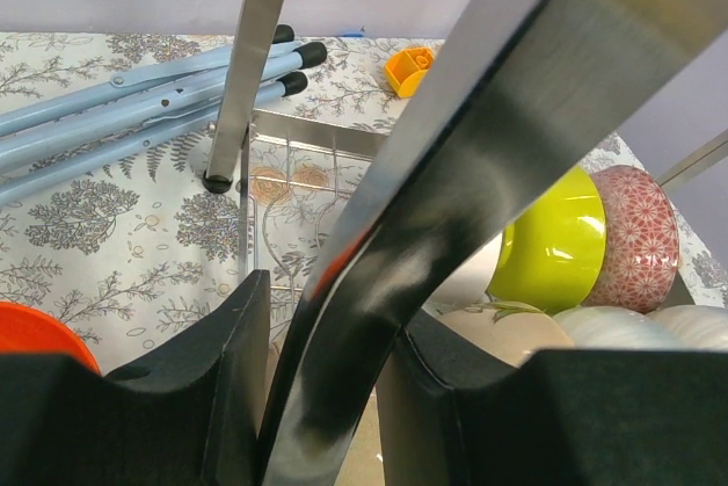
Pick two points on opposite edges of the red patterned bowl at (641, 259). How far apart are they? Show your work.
Real span ~ 4.8 cm
Edge pixels: (606, 237), (679, 242)
Apparent span = sqrt((679 - 606)**2 + (242 - 237)**2) = 73 px
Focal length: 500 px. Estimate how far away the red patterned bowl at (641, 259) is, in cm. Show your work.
Depth = focal length * real span / apparent span = 500 * 4.8 / 73 = 32.9 cm
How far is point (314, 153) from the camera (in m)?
0.447
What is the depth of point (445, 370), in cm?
7.4
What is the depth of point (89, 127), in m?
0.312
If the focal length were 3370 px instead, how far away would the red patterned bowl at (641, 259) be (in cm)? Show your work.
Depth = focal length * real span / apparent span = 3370 * 4.8 / 73 = 221.6 cm
